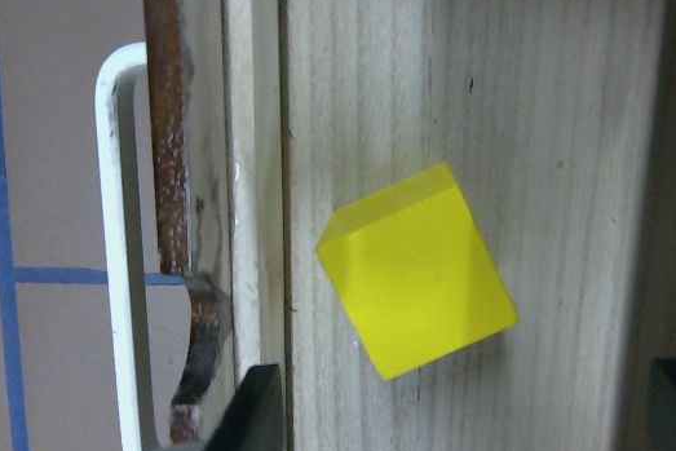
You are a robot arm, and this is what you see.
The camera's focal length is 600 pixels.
- After a left-right mirror of this image, would the white handle sit in the right or left half?
- right
- For a person standing opposite the camera and facing it, which side of the white handle is the block near (403, 255) on from their point of view, left or right?
- left
- Reading the picture upward from its lower edge, which comes last, the block near (403, 255) or the white handle?
- the white handle
